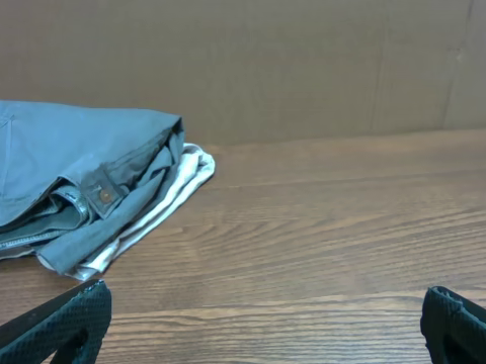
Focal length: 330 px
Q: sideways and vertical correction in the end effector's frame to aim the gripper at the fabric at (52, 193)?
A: left by 20.7 cm / down by 7.5 cm
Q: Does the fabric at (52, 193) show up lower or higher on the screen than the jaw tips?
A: higher
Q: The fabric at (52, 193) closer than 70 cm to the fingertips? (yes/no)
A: yes
